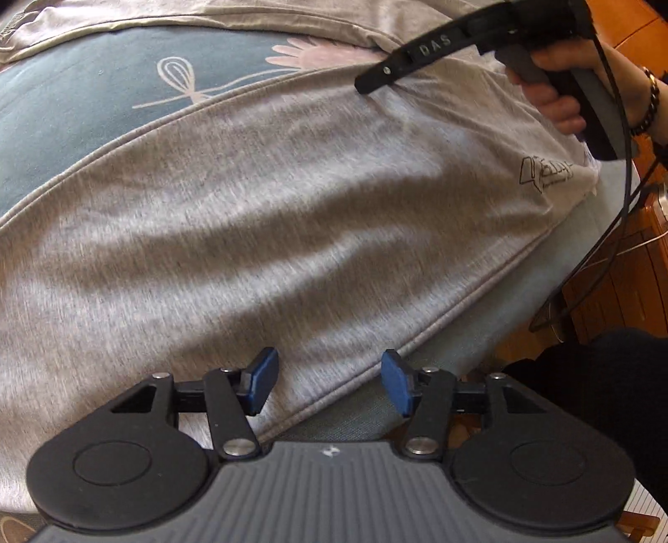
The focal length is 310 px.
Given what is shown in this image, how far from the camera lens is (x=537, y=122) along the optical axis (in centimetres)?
30.2

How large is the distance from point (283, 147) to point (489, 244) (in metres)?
0.168

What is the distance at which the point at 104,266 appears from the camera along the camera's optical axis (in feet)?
0.450

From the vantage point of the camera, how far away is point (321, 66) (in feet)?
0.746

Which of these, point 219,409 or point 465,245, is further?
point 465,245

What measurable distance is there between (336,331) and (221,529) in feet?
0.441

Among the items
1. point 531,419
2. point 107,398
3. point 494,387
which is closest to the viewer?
point 531,419

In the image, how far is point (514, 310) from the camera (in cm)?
21.5

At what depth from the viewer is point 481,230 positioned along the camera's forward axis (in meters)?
0.220

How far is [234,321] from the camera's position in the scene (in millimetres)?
153

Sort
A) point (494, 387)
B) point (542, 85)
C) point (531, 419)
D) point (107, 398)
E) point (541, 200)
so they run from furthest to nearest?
point (541, 200), point (542, 85), point (107, 398), point (494, 387), point (531, 419)

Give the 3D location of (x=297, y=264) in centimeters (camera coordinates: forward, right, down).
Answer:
(17.2, -1.9, -1.0)

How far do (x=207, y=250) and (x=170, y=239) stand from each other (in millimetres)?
22

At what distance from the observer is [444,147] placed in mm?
230

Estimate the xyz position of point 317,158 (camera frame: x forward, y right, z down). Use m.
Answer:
(0.192, -0.009, -0.082)

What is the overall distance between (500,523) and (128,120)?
264 mm

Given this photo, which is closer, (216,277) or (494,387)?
(494,387)

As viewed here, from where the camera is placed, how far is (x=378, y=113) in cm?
21.9

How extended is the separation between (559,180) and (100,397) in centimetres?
45.0

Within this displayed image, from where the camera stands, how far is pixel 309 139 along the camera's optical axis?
0.639ft

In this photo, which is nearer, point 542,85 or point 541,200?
point 542,85

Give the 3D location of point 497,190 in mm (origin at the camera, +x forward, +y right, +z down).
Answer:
(236, 144, -81)

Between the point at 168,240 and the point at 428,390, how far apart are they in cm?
14.5
